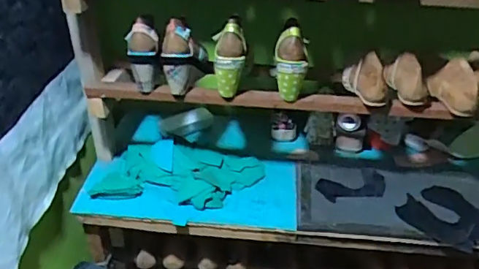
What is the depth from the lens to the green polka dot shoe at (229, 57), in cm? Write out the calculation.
Edges: (228, 19), (233, 97)
Real size parallel to the image plane ≈ 17.0 cm
Size in pixels = √((233 − 228)² + (97 − 19)²) = 78 px
Focal length ≈ 500 px
Distance from the camera = focal length × real size / size in pixels = 500 × 17.0 / 78 = 109.0 cm
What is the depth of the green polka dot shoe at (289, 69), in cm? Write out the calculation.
Edges: (291, 26), (291, 101)
Real size parallel to the image plane ≈ 16.3 cm
Size in pixels = 101 − 26 = 75 px
Distance from the camera = focal length × real size / size in pixels = 500 × 16.3 / 75 = 108.7 cm
